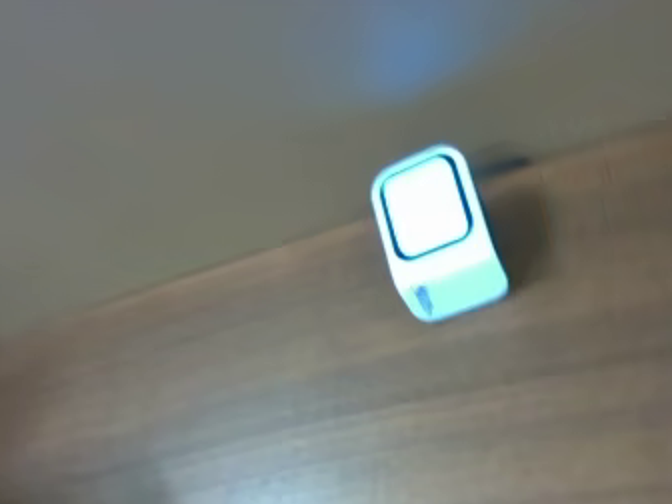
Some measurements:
A grasp on the white barcode scanner seen at 439,249 requires a jaw opening of about 89 mm.
A ruler laid along the white barcode scanner seen at 439,249 would read about 144 mm.
